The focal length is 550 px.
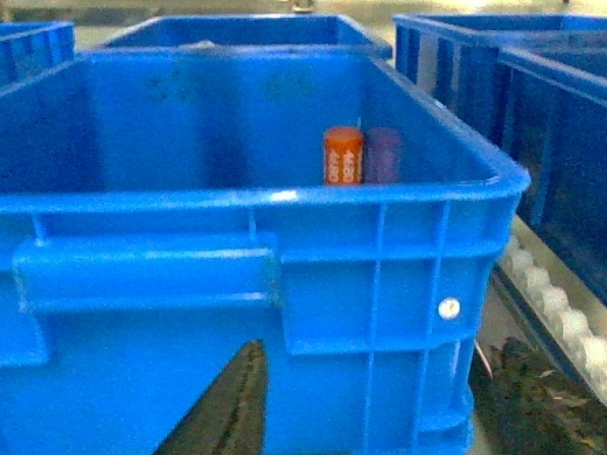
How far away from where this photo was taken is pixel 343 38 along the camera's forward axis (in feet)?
3.010

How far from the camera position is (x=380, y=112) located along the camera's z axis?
526mm

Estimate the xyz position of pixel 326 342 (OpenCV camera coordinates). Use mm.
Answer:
(10, 52, 245)

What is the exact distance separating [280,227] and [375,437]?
0.132 m

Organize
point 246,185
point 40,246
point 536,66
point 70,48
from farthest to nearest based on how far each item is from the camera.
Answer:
point 70,48
point 246,185
point 536,66
point 40,246

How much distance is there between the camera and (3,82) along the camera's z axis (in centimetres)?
75.9

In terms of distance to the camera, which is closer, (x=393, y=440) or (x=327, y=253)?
(x=327, y=253)

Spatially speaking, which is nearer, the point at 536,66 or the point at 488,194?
the point at 488,194

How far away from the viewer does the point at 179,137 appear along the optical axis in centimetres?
62.3

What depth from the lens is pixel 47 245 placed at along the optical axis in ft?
0.710

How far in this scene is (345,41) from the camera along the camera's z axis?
35.48 inches

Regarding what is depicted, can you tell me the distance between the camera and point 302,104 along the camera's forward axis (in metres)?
0.614

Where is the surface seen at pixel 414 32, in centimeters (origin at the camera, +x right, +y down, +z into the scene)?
(18.0, -31.5, 90.4)

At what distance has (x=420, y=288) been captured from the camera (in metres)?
0.238

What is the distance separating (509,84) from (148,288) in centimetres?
52.4

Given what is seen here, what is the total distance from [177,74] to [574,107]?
39.5 centimetres

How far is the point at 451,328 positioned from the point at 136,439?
16.5 centimetres

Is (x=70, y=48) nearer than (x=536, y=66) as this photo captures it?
No

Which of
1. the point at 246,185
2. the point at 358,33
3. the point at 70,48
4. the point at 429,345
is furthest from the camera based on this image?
the point at 70,48

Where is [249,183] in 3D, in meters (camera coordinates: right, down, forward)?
(-0.063, -0.050, 0.642)

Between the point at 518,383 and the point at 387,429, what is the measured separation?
0.205 m

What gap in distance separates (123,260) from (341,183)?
0.414 meters

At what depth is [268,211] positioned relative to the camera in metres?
0.216
